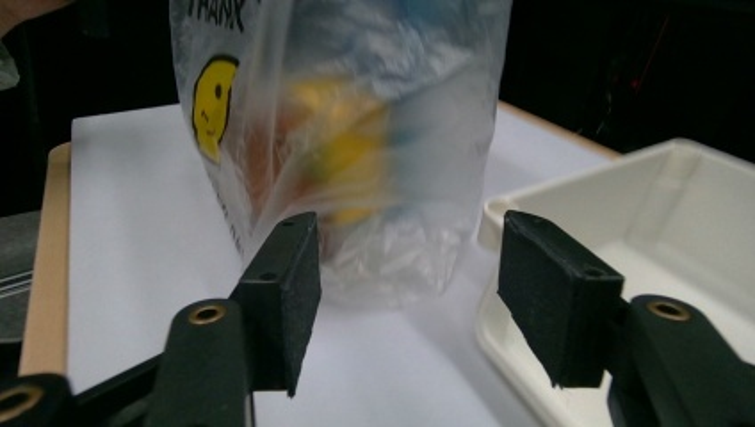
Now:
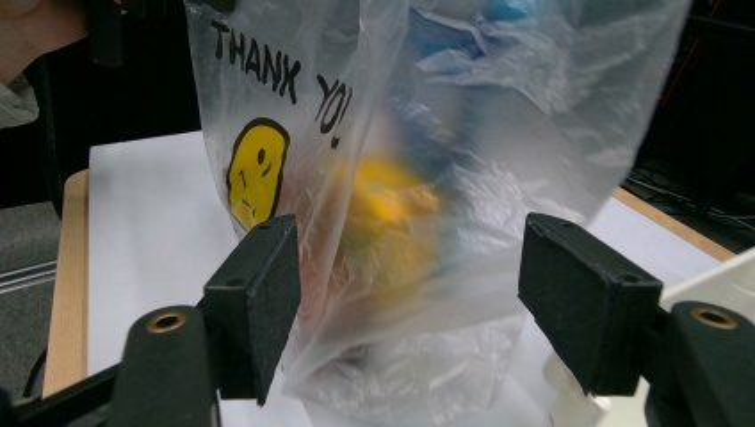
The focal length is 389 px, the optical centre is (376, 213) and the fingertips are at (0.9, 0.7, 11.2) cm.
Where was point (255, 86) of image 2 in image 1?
[213, 30]
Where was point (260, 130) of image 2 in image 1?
[215, 67]
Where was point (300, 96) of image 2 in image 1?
[246, 23]
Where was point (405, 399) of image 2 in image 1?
[358, 282]
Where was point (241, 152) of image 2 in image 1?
[200, 93]
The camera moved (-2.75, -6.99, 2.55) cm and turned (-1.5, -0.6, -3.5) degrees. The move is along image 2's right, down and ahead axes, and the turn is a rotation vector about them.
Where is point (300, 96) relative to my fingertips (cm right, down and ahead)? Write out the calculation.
In image 1: (246, 23)
Lens distortion: small
Corrected for the turn = (246, 23) rotated by (1.5, 0.6, 3.5) degrees = (261, 3)
Shift in y = 3 - 96 = -93 px
Pixels from centre = 3 - 213 = -210 px
Depth = (focal length × move down - pixels from centre × move ahead) / shift = (389 × (-6.99) - (-210) × 2.55) / (-93) = (-2719.11 - (-535.5)) / (-93) = -2183.61 / (-93) = 23.5 cm
Right of the camera = (x - centre x) × depth / focal length = (300 - 376) × 23.5 / 389 = -4.6 cm
Down from the camera = (y - centre y) × depth / focal length = (96 - 213) × 23.5 / 389 = -7.1 cm
Offset = (right, down, depth) - fingertips = (-4.6, -7.1, 23.5) - (0.9, 0.7, 11.2) = (-5.5, -7.8, 12.3) cm
Would closing now pinch that exact spot? no
